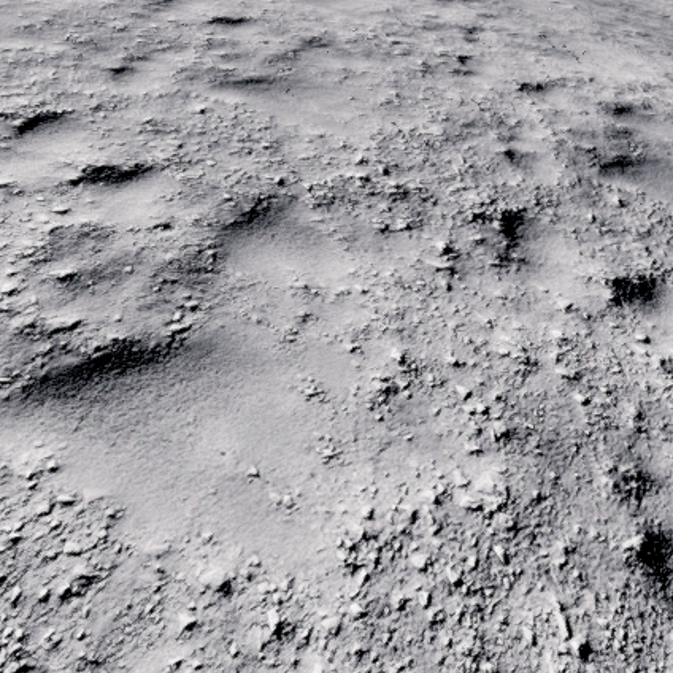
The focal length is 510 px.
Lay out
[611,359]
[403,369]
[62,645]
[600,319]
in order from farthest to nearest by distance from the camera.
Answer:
[600,319], [611,359], [403,369], [62,645]

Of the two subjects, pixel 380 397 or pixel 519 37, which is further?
pixel 519 37

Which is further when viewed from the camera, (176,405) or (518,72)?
(518,72)

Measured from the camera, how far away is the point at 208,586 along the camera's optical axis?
6.31 ft

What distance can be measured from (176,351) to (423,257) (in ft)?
6.68

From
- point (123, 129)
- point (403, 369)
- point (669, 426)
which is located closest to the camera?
point (403, 369)

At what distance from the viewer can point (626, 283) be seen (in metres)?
4.32

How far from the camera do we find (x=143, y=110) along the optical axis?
4.56 meters

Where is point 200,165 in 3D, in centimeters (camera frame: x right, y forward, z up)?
(-114, 409, 140)

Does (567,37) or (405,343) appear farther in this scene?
(567,37)

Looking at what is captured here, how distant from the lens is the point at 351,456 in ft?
8.27

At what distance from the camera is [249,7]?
729 cm

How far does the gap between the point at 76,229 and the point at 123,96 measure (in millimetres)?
2195

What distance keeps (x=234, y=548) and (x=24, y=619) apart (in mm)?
796

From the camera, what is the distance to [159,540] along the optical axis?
1.98m

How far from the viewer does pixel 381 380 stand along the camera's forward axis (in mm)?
2929

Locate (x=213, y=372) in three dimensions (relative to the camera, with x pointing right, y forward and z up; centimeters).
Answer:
(-67, 265, -19)

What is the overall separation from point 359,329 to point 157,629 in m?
1.96

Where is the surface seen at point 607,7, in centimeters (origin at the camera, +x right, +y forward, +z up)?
(737, 1543, 915)

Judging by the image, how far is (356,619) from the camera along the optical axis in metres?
2.00

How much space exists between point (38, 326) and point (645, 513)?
10.8 feet

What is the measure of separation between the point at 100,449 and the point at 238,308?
119 cm

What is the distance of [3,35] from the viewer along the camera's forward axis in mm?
5071
